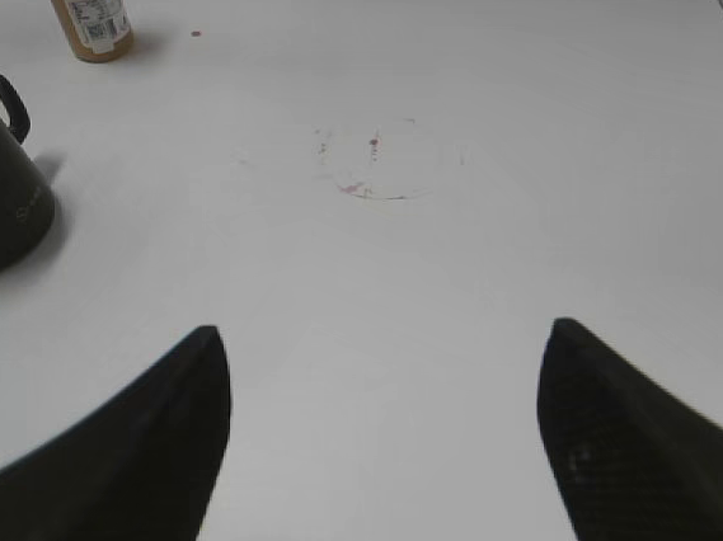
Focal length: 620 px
need to line the fingers up with the black mug at pixel (18, 193), which way, left or right?
a. right
b. left
b
Left of the end effector or right of it, where's the handle at pixel (18, 114)?
a. right
b. left
b
What's the range from the camera to the handle at pixel (18, 114)?
a. 42.8 cm
b. 141.5 cm
c. 77.8 cm
d. 257.3 cm
a
